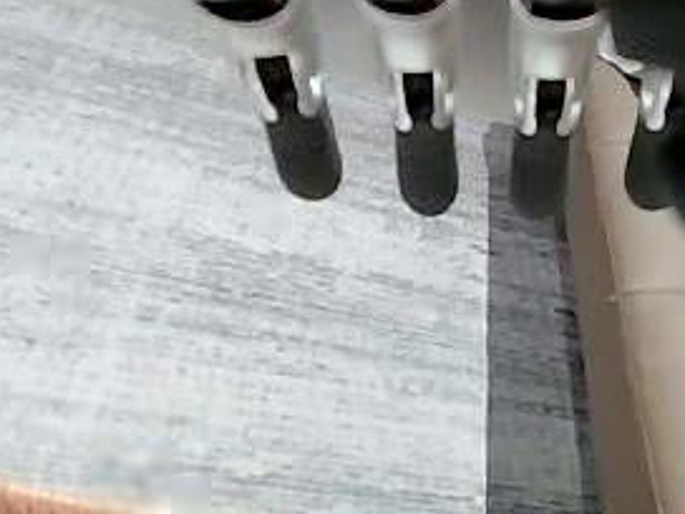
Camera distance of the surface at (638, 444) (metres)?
It's 0.451 m away.
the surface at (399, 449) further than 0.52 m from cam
Yep.
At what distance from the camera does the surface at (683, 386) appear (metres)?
Approximately 0.449 m.
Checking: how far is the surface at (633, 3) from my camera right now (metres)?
It's 0.069 m away.
